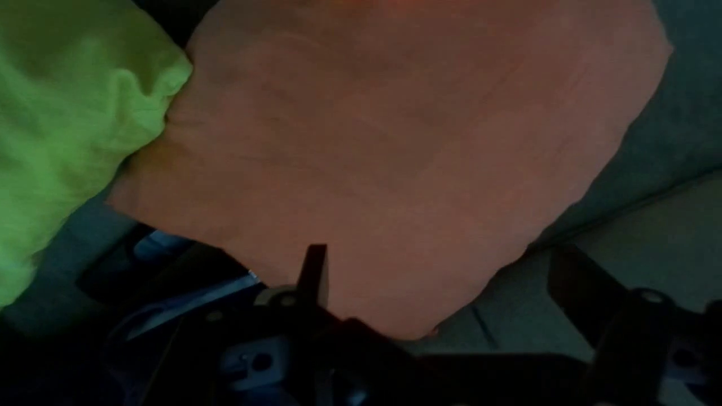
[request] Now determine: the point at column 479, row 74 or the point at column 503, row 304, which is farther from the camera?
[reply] the point at column 503, row 304
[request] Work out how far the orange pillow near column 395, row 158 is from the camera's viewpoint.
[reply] Looks like 31.1 centimetres.
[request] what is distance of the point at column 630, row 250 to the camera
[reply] 45.6 centimetres.
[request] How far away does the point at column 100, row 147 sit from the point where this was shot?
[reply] Approximately 28.8 centimetres.
